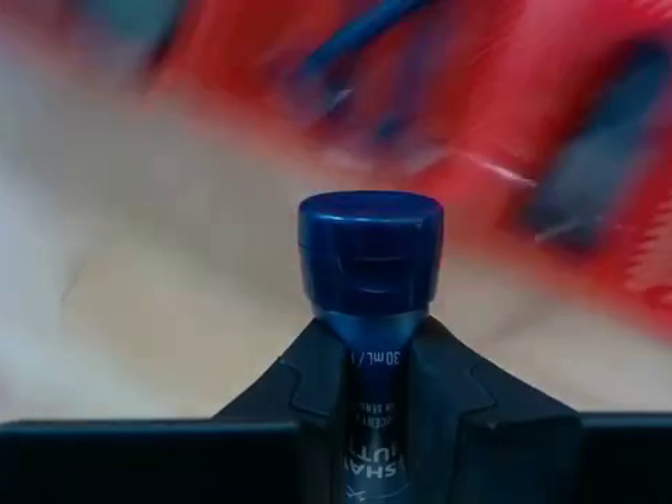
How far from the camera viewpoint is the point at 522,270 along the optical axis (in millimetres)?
226

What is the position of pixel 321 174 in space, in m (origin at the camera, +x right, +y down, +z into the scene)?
(-0.007, -0.039, 0.227)

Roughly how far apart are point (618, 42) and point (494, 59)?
2.22 inches

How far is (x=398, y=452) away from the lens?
84 millimetres

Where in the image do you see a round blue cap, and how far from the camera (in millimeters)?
[371, 266], 80 millimeters

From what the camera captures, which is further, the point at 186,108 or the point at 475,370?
the point at 186,108

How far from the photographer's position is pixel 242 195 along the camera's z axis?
0.757ft

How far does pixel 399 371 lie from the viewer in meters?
0.084

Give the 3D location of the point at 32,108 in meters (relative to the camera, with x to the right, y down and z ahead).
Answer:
(-0.158, -0.075, 0.233)

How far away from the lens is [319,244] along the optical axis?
83 mm

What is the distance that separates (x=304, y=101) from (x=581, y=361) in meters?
0.190

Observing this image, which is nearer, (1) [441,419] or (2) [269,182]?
(1) [441,419]

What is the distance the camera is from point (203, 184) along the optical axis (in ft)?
0.759

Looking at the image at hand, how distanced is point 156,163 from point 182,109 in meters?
0.030

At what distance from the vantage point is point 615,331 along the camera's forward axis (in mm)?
226

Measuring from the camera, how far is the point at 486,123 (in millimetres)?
218

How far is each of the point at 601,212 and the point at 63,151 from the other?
0.893 feet
